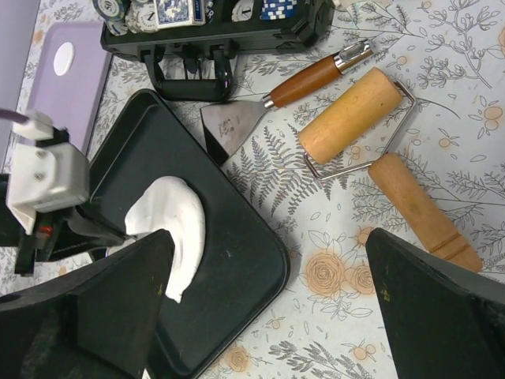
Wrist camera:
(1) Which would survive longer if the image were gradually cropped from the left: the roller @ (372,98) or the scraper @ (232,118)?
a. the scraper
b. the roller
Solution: b.
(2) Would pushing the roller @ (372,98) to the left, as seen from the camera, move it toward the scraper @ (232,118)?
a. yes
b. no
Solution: a.
